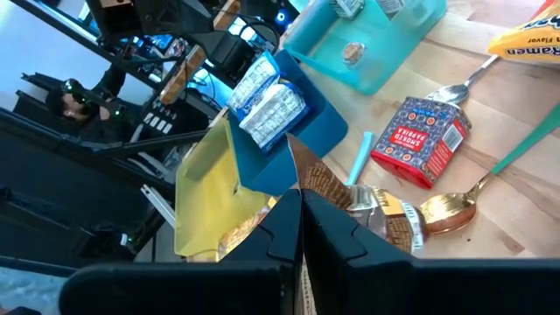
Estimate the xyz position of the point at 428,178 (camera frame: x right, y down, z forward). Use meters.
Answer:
(0.149, 0.024, 0.283)

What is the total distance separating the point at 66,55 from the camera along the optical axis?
3.415m

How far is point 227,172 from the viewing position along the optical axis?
636 mm

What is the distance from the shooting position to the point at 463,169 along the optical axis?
285mm

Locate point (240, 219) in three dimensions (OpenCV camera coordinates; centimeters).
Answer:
(-6.2, 10.2, 45.4)

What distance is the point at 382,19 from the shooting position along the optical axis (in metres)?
0.492

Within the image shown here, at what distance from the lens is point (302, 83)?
54.6 centimetres

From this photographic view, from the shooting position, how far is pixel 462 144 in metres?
0.297

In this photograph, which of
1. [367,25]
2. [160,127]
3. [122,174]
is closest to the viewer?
[367,25]

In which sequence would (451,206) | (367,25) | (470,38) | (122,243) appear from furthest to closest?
(122,243) → (367,25) → (470,38) → (451,206)

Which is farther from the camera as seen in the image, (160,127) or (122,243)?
(160,127)

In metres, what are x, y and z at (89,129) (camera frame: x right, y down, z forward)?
(-1.435, -0.198, 2.137)

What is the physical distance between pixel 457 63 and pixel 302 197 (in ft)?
1.145

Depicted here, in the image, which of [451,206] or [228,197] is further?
[228,197]

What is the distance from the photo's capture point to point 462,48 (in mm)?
351

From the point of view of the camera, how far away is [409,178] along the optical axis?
0.301m

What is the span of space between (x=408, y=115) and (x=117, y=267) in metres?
0.322

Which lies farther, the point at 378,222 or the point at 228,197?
the point at 228,197

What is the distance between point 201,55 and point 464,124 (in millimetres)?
1479

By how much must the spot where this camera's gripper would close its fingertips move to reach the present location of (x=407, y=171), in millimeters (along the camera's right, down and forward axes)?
(118, -2, 176)

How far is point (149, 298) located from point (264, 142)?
501 mm

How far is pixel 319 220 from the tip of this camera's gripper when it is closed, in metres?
0.028

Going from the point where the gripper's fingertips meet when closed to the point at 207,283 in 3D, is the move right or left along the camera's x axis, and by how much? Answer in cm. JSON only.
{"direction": "left", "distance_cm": 1.9}

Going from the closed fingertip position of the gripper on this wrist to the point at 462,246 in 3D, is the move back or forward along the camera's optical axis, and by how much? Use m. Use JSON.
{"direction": "forward", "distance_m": 0.147}

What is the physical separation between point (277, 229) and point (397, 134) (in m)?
0.270

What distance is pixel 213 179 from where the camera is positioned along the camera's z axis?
67.4cm

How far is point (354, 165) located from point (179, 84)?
1.434 m
